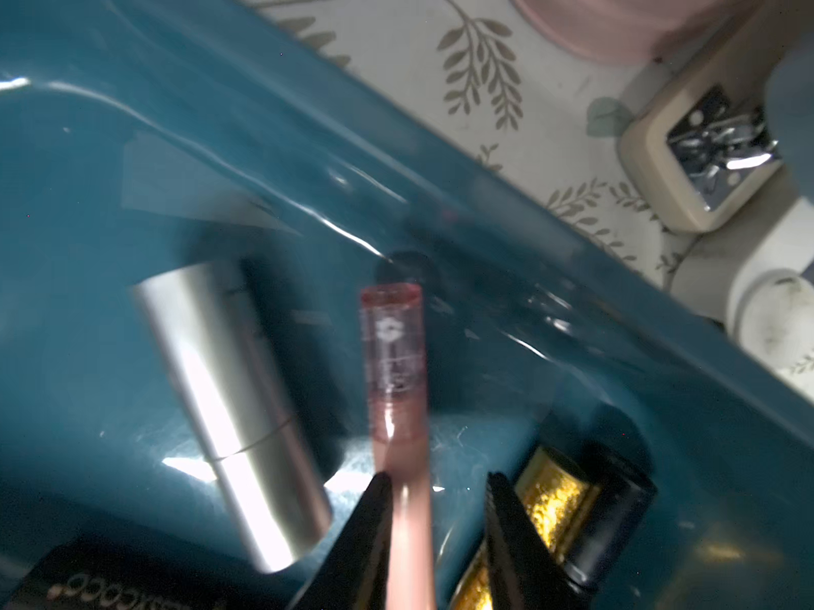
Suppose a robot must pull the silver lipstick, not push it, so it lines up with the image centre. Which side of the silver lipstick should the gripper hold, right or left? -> right
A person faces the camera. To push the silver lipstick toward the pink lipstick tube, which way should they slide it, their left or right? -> left
